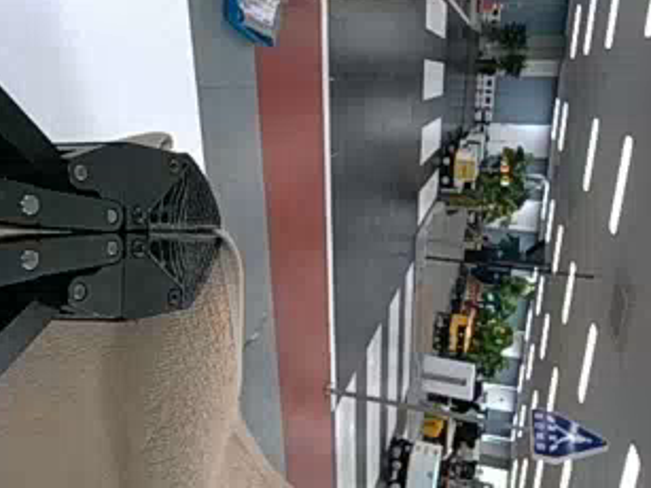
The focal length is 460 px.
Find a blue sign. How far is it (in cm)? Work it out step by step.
Pixel: (562, 440)
Opposite edges: (531, 437), (601, 437)
Apparent size = 601 - 531 = 70 px
True size: about 47.7 cm
Distance = focal length * true size / apparent size = 460 * 47.7 / 70 = 313.5 cm
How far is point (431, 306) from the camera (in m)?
8.753
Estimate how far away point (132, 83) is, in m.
0.456
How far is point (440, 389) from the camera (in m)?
7.503
